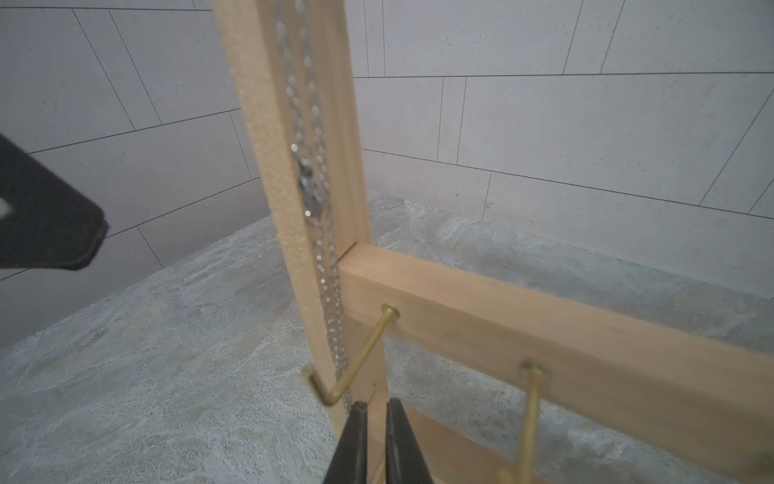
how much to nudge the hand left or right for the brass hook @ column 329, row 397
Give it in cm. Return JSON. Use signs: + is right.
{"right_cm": -1.2}
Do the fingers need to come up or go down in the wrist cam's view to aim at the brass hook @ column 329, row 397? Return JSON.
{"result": "up"}
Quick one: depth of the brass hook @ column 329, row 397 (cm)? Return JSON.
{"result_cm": 6.6}
